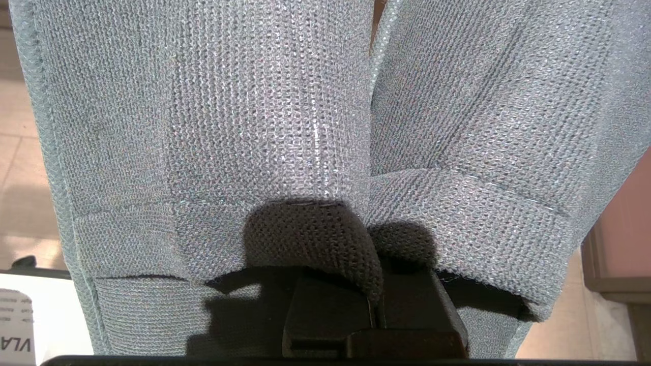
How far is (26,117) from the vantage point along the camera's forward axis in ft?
2.24

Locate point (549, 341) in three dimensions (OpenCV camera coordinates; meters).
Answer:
(0.421, 0.302, 0.617)

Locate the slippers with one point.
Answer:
[264,117]

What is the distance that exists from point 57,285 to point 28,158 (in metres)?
0.45

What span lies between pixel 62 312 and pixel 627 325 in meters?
0.94

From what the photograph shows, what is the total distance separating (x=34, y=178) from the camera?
2.111 feet

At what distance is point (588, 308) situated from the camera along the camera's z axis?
25.28 inches

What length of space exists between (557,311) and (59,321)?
0.80m

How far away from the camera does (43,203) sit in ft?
2.07

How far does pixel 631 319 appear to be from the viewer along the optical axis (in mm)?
641

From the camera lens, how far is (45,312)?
358 millimetres

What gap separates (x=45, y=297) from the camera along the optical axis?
1.185 feet

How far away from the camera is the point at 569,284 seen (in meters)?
0.66

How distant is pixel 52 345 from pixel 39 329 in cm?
2.2

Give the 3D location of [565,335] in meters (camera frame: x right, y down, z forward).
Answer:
(0.457, 0.293, 0.624)
